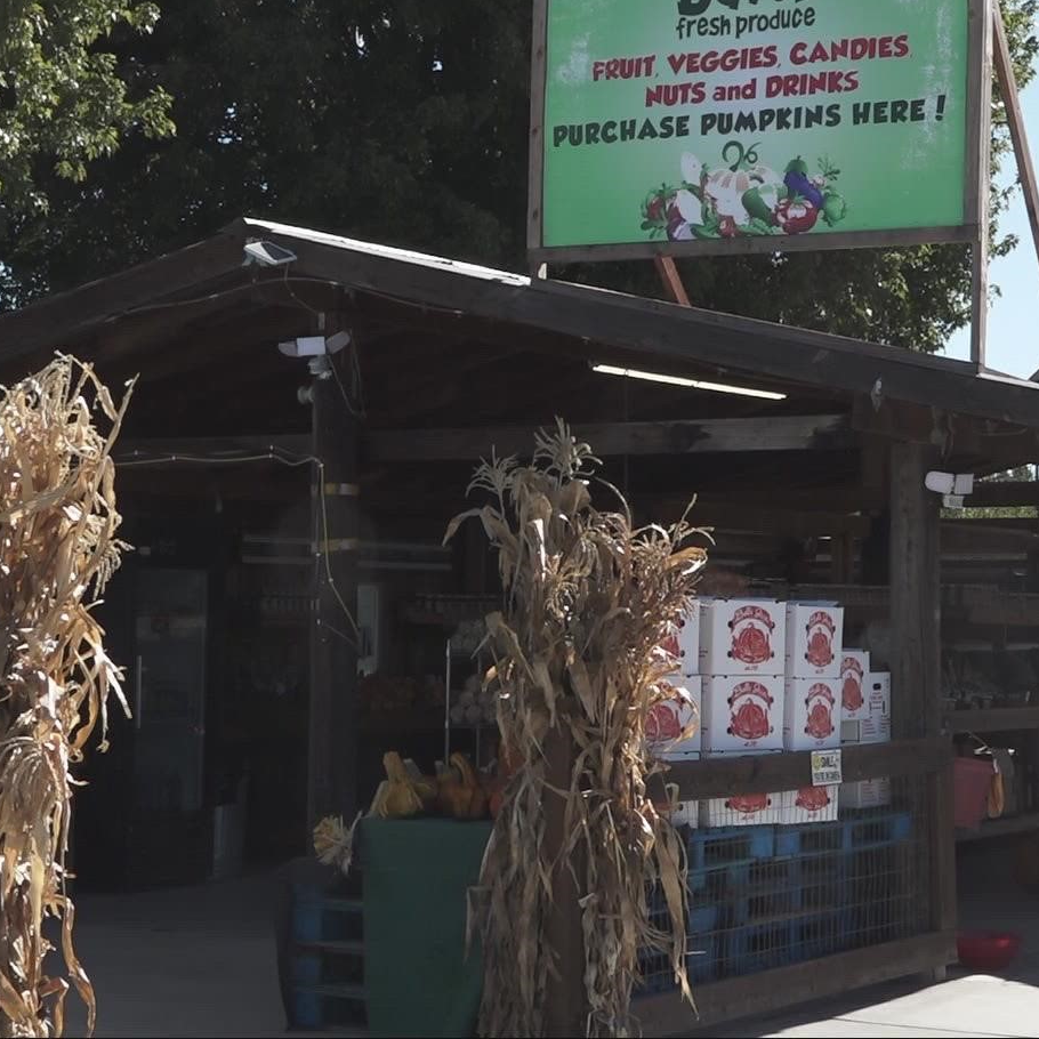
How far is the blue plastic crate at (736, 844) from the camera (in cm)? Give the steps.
Edge pixels: (686, 848), (774, 844)
Real size ≈ 33.1 cm
Size in the image = √((774 - 686)² + (848 - 844)²) = 88 px
Focal length ≈ 2210 px
Distance = focal length × real size / size in the image = 2210 × 33.1 / 88 = 831.3 cm
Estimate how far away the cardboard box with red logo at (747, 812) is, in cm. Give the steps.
Edge pixels: (700, 813), (783, 808)
Real size ≈ 31.3 cm
Size in the image = √((783 - 700)² + (813 - 808)²) = 83 px
Distance = focal length × real size / size in the image = 2210 × 31.3 / 83 = 833.4 cm
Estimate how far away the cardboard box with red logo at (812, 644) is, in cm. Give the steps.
Edge pixels: (815, 602), (815, 677)
Real size ≈ 30.0 cm
Size in the image = 677 - 602 = 75 px
Distance = focal length × real size / size in the image = 2210 × 30.0 / 75 = 884.0 cm
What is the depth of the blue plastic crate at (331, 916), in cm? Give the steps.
Edge pixels: (293, 913), (362, 913)
Real size ≈ 25.6 cm
Size in the image = 362 - 293 = 69 px
Distance = focal length × real size / size in the image = 2210 × 25.6 / 69 = 819.9 cm
